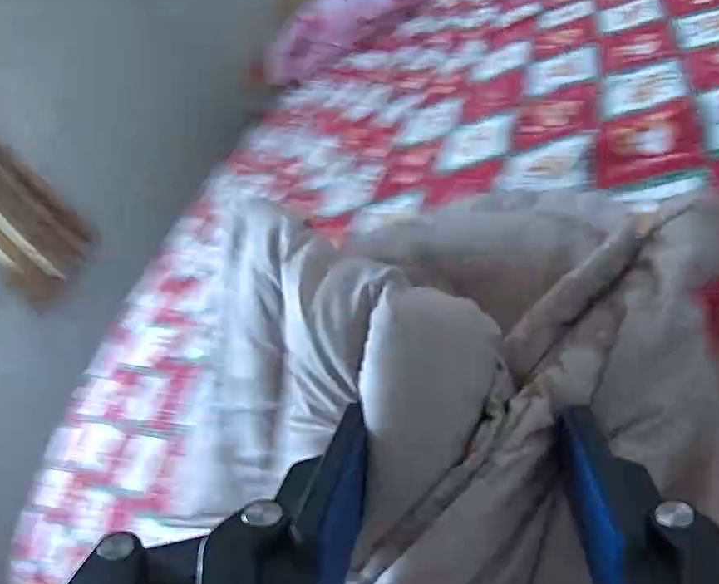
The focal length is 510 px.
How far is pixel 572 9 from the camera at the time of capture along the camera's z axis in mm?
601

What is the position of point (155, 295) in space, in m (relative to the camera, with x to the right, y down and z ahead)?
(-0.387, 0.006, 0.905)

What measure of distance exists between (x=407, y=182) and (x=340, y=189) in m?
0.13

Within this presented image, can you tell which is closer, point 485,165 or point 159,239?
point 485,165

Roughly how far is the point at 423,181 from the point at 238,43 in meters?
1.76

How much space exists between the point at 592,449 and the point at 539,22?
0.72 metres

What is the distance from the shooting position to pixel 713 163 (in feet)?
0.94

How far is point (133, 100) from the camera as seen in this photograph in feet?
6.06

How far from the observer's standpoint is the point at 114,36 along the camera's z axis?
1.79m

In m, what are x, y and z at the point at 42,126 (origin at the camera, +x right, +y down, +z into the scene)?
(-1.205, -0.587, 1.552)

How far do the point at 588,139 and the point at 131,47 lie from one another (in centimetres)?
209.5

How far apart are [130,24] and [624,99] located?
2.16m

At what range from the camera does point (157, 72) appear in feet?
6.37

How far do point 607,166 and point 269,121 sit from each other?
1.03m

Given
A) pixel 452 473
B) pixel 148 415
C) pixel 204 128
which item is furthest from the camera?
pixel 204 128

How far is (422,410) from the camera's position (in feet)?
0.37

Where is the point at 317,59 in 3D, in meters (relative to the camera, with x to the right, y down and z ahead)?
(-0.138, -0.634, 1.301)

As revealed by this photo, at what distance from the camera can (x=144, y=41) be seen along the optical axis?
1.89 m

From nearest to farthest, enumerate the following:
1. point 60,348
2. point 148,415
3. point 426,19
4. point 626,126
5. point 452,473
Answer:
point 452,473
point 626,126
point 148,415
point 426,19
point 60,348

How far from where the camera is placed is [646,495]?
7.3cm

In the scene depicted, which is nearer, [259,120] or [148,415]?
[148,415]

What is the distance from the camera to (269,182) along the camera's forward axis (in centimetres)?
86.8

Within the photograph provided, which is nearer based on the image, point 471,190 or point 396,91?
point 471,190
